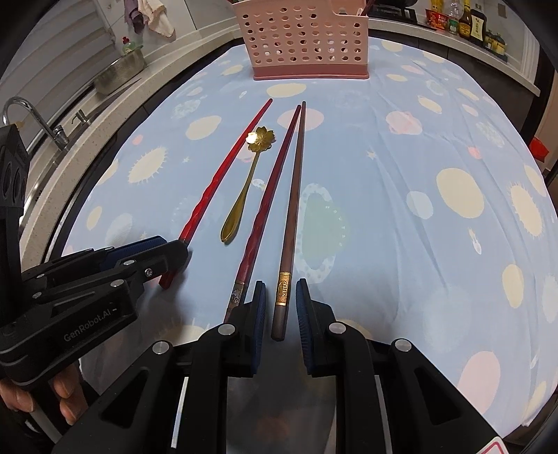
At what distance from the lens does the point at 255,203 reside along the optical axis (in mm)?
160

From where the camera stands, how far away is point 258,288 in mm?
114

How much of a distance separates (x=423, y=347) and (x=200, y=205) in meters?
0.188

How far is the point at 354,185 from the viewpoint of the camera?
151 millimetres

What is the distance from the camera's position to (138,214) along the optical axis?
0.603 feet

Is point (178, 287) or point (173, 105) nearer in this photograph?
point (178, 287)

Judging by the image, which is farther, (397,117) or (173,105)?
(173,105)

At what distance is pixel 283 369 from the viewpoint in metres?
0.103

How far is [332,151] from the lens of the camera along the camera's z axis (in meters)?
0.171

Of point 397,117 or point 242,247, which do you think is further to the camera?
point 397,117

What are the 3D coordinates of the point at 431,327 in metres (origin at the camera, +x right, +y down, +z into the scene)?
(0.089, 0.054, 0.095)

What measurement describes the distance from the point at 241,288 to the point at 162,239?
0.079m

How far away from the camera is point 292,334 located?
0.112 metres

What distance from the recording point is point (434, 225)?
0.124 metres

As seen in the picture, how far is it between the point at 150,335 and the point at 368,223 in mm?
172

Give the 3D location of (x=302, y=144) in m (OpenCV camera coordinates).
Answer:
(0.020, -0.081, 0.181)

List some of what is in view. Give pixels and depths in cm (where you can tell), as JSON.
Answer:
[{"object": "blue cloth", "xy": [419, 175], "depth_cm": 14.5}, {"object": "brown chopstick", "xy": [291, 216], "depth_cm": 14.8}, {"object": "pink perforated utensil holder", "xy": [300, 38]}, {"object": "metal pot", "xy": [118, 70]}]

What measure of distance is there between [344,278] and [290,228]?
48mm
